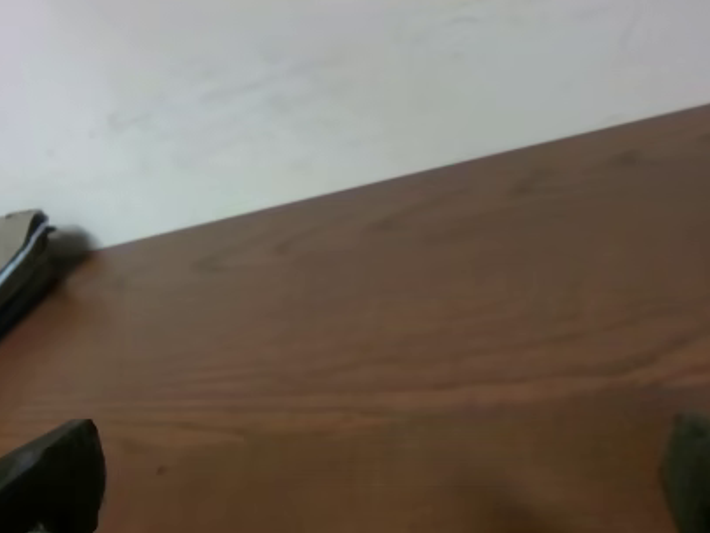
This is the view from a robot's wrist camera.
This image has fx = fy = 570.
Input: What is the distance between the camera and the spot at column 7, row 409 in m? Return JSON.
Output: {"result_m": 0.490}
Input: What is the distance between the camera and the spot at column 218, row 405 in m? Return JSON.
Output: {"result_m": 0.399}
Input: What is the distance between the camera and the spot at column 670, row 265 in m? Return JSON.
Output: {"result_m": 0.359}
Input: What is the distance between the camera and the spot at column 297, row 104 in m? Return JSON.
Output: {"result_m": 0.583}
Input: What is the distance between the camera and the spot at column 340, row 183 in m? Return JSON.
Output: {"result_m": 0.628}
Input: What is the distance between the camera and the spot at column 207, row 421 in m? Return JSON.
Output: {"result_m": 0.390}
